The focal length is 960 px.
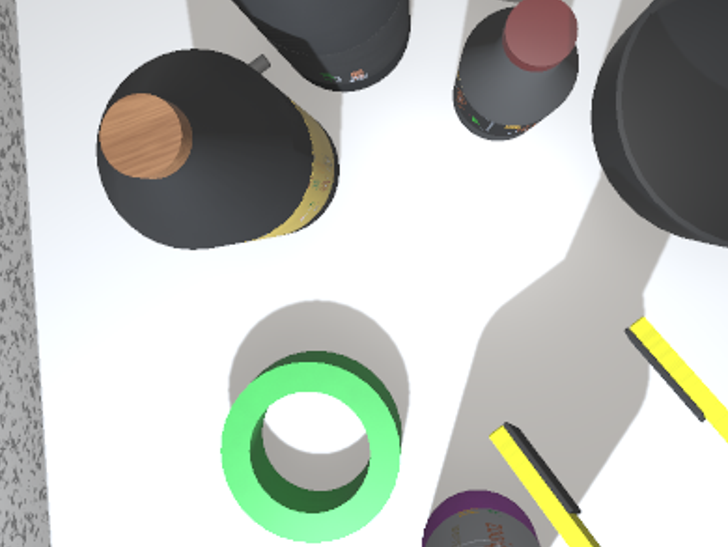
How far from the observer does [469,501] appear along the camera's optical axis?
626 mm

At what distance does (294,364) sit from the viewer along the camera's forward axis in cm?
60.3

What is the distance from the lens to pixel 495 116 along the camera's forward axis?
49.6 cm

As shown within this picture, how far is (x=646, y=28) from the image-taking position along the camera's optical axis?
0.62m

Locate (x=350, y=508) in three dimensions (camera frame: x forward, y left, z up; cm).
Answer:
(60.6, 0.9, -14.6)

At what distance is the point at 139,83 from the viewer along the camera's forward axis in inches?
15.26

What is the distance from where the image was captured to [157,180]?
354 millimetres

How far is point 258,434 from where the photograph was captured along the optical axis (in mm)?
639

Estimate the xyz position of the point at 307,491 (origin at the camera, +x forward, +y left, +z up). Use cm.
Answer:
(65.1, 3.9, -14.6)

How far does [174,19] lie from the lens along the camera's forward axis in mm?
641

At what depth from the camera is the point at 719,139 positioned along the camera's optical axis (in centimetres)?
62.1

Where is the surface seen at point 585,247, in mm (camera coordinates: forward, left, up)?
(634, -144, 17)
